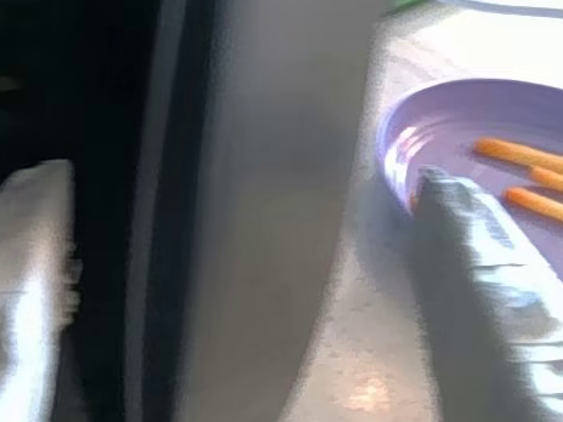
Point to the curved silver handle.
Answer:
(260, 159)

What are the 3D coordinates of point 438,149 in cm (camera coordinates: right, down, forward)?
(9.2, -3.6, 48.9)

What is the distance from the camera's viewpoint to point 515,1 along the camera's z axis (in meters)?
0.69

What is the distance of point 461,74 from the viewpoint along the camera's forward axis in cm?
58.3

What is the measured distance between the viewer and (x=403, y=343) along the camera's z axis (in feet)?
1.22

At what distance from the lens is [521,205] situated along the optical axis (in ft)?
1.52

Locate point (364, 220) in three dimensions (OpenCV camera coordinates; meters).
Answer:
(0.043, 0.005, 0.437)

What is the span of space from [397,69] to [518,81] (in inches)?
3.40

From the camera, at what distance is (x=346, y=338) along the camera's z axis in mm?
368

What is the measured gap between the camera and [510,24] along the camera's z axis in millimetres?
662

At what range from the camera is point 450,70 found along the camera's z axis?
0.58 metres

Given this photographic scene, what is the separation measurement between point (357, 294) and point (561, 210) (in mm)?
141

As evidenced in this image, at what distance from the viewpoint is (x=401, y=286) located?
0.40m

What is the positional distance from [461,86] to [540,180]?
7.7cm
